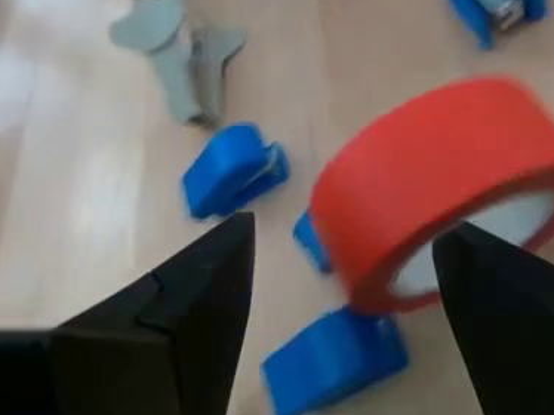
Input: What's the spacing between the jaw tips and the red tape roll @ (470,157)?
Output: About 0.036 metres.
